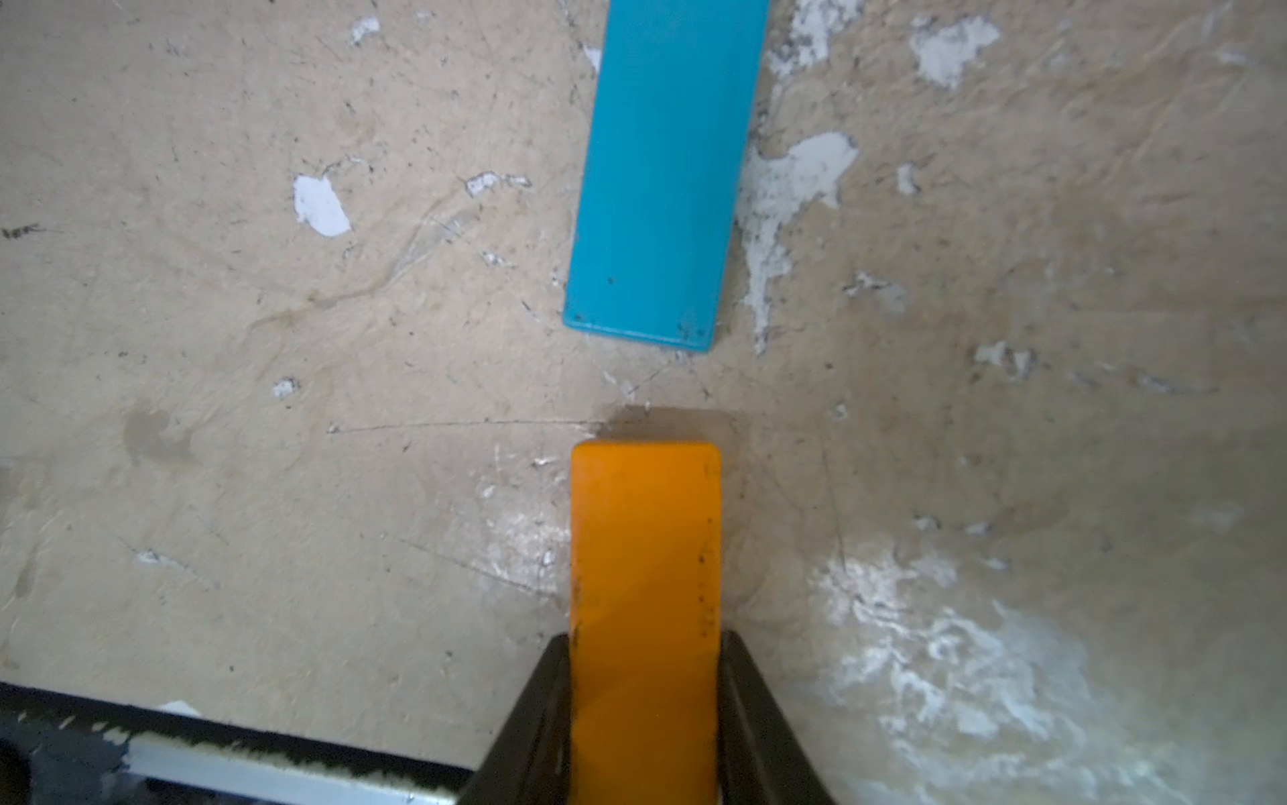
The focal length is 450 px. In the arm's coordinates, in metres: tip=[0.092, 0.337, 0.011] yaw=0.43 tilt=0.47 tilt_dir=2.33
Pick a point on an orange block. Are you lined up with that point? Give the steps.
Orange block: pixel (645, 490)
Where the gripper would land: (641, 660)
Error right in the picture ~ 0.001 m
Error up in the picture ~ 0.035 m
Picture right, in the arm's axes = (cos(yaw), sin(yaw)) = (cos(0.43), sin(0.43)) = (0.909, 0.417)
Picture up, in the arm's axes = (-sin(yaw), cos(yaw)) = (-0.417, 0.909)
Move = error right * picture right + error up * picture up = 0.001 * (0.909, 0.417) + 0.035 * (-0.417, 0.909) = (-0.014, 0.032) m
New position = tip + move = (0.092, 0.337) + (-0.014, 0.032) = (0.078, 0.369) m
Distance to move = sqrt((-0.014)**2 + 0.032**2) = 0.035 m
Lined up (within 0.02 m)? 0.035 >= 0.02, so no
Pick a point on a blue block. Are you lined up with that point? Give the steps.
Blue block: pixel (681, 48)
Where the gripper would land: (641, 660)
Error right in the picture ~ 0.007 m
Error up in the picture ~ 0.110 m
Picture right, in the arm's axes = (cos(yaw), sin(yaw)) = (cos(0.43), sin(0.43)) = (0.909, 0.417)
Picture up, in the arm's axes = (-sin(yaw), cos(yaw)) = (-0.417, 0.909)
Move = error right * picture right + error up * picture up = 0.007 * (0.909, 0.417) + 0.110 * (-0.417, 0.909) = (-0.040, 0.103) m
New position = tip + move = (0.092, 0.337) + (-0.040, 0.103) = (0.052, 0.440) m
Distance to move = sqrt((-0.040)**2 + 0.103**2) = 0.110 m
Lined up (within 0.02 m)? 0.110 >= 0.02, so no
